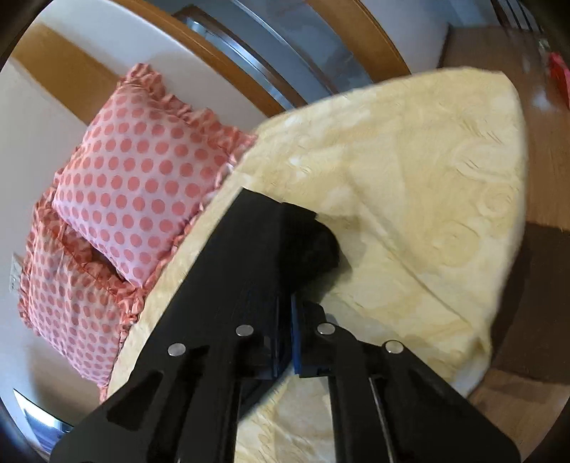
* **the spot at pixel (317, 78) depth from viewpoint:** 100.0 centimetres.
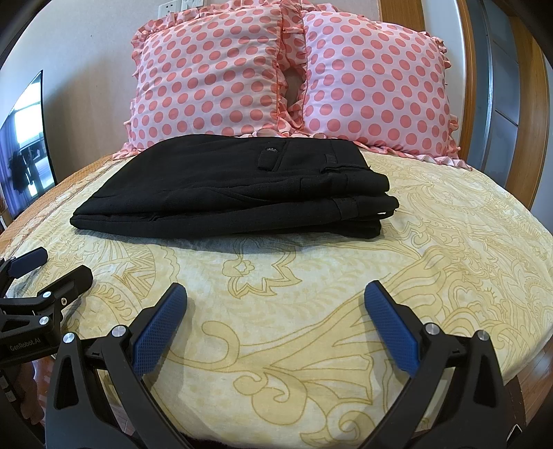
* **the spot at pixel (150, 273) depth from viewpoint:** 12.4 centimetres.
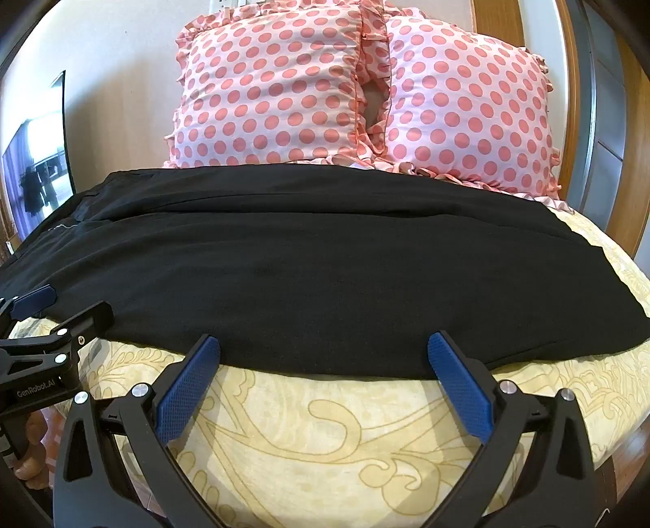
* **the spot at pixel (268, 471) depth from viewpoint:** 6.5 centimetres.
